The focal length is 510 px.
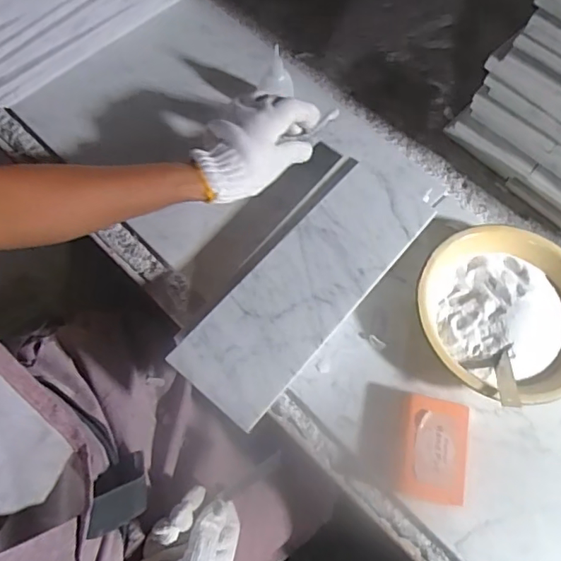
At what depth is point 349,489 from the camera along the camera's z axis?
492 mm

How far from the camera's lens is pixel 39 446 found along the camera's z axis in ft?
1.085

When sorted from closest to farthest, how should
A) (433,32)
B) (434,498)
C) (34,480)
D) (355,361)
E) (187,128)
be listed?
(34,480), (434,498), (355,361), (187,128), (433,32)

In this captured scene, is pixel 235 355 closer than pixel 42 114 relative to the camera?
Yes

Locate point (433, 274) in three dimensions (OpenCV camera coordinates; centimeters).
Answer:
(16.3, -0.6, 54.0)

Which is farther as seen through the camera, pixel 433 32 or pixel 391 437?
pixel 433 32

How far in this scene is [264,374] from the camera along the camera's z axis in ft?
1.551

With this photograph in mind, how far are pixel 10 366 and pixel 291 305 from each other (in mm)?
258

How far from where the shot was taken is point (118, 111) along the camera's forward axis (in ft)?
2.197

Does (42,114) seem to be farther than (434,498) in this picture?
Yes

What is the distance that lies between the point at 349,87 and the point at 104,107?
1.060 ft

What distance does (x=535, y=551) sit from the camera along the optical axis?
464 mm

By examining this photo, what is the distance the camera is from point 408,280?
1.853ft

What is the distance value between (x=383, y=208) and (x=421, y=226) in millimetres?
45

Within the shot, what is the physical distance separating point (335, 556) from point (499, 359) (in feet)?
3.286

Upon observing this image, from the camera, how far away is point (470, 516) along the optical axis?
476 millimetres

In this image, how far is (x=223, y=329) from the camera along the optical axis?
0.490 metres

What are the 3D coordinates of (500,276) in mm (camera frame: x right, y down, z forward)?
(239, -4, 545)

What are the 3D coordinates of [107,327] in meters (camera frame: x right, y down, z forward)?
(-0.210, 0.057, 0.628)

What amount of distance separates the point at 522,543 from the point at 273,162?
443 millimetres

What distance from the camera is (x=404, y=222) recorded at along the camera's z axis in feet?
1.782

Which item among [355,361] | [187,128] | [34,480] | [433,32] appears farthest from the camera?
[433,32]

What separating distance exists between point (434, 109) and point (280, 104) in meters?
0.267
